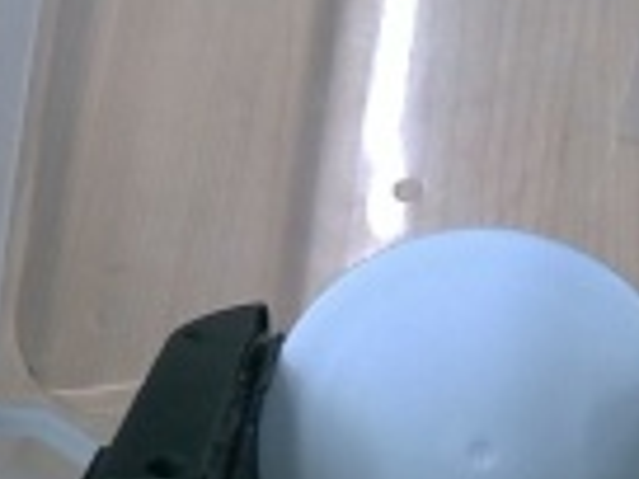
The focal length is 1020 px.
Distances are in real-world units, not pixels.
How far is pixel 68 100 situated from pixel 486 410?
234mm

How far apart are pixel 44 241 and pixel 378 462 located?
0.225 meters

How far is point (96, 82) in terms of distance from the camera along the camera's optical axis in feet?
0.968

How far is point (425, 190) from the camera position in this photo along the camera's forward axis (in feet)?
0.888

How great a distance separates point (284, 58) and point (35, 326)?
10.3 cm

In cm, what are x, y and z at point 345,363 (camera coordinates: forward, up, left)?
(8.8, -1.1, -0.2)

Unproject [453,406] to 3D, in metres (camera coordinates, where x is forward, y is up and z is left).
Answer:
(0.086, -0.014, -0.011)

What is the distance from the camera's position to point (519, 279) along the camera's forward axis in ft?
0.289

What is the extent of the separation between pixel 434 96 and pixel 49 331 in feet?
0.413

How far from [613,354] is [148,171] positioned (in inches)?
8.54

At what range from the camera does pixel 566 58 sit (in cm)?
26.5

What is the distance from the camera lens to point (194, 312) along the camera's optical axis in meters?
0.282

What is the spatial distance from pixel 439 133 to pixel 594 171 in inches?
1.63

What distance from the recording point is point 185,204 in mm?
286

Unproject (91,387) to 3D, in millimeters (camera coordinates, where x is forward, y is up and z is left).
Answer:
(287, -42, 64)

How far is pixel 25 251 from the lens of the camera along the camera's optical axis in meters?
0.295

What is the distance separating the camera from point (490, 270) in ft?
0.290

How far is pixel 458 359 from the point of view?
0.284ft

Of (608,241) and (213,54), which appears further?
(213,54)
